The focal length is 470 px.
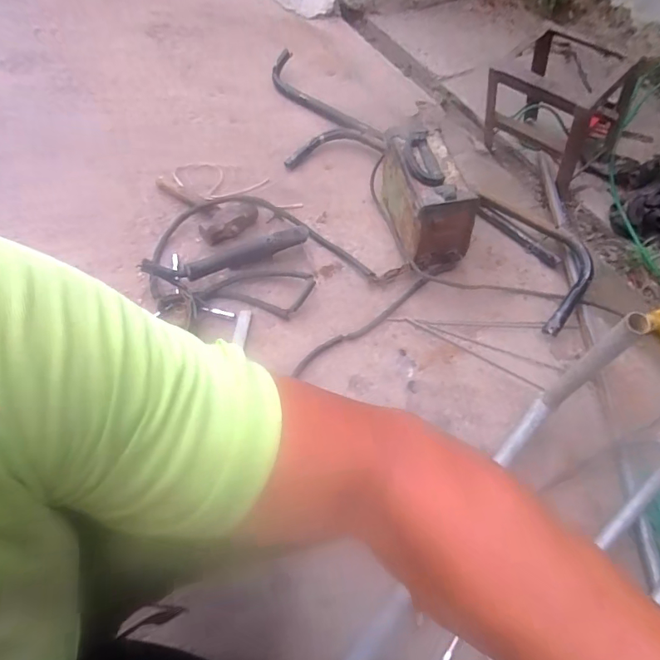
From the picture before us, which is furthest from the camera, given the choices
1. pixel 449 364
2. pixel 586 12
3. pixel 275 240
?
pixel 586 12

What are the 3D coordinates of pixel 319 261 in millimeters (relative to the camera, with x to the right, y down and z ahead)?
(-25, -167, 1134)

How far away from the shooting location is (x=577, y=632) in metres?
0.195

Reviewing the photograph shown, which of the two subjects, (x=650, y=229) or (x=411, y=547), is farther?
(x=650, y=229)

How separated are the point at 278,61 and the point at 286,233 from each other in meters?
0.847

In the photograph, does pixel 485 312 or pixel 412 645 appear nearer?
pixel 412 645

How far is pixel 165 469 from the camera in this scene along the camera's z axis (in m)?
0.197

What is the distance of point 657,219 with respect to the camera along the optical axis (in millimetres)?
1153

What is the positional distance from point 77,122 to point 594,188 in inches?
63.03

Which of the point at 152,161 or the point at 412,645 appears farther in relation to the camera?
the point at 152,161

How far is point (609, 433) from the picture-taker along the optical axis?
0.862 meters

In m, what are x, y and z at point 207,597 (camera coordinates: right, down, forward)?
(-0.189, 0.412, 0.717)

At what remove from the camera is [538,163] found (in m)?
1.345

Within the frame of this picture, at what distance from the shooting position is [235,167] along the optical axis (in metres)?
1.376

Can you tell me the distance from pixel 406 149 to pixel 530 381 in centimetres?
57.4

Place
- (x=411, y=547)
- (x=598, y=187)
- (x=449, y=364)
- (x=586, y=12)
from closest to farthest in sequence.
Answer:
(x=411, y=547) < (x=449, y=364) < (x=598, y=187) < (x=586, y=12)

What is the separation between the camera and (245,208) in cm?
114.4

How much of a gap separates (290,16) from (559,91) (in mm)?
1274

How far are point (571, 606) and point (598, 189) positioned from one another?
1392 mm

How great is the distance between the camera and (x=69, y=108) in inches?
60.13

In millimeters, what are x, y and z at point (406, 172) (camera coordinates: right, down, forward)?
(168, -345, 1019)

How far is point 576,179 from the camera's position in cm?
134.1

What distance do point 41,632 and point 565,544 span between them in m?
0.273
